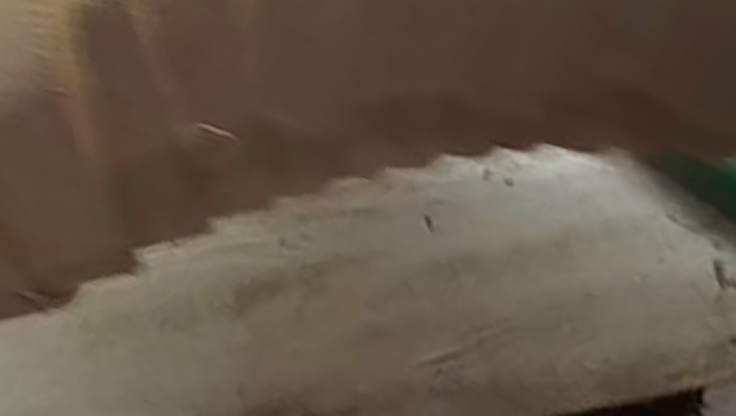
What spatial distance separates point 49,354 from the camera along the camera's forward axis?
49.7cm

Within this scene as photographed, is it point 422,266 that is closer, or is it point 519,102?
point 519,102

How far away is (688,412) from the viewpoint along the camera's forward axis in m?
1.060

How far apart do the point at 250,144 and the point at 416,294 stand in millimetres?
283

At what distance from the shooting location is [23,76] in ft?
0.735

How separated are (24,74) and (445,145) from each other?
0.159m

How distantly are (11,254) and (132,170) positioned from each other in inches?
1.73

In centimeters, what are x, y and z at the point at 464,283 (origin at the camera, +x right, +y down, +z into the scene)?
(5.9, 4.7, 54.5)

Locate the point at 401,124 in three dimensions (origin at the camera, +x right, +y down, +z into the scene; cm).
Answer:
(1.1, -3.0, 30.3)

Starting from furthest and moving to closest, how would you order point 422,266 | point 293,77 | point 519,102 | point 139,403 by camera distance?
point 422,266, point 139,403, point 519,102, point 293,77

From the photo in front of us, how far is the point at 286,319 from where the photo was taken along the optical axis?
521 mm

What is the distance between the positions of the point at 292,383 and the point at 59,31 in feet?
1.041

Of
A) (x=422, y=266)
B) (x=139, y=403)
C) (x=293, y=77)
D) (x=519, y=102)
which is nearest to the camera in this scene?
(x=293, y=77)

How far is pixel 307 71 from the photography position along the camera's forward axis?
0.270 meters

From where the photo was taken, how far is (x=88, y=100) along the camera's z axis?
0.233 metres

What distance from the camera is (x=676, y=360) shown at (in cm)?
54.0

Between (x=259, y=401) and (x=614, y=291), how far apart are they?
234 mm

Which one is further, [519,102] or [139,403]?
[139,403]

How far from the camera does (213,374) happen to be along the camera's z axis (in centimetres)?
50.1

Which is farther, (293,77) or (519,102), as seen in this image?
(519,102)

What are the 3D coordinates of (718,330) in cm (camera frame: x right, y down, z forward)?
(21.5, 7.5, 55.0)

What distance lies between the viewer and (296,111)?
0.276m

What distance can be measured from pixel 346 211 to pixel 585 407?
187 millimetres
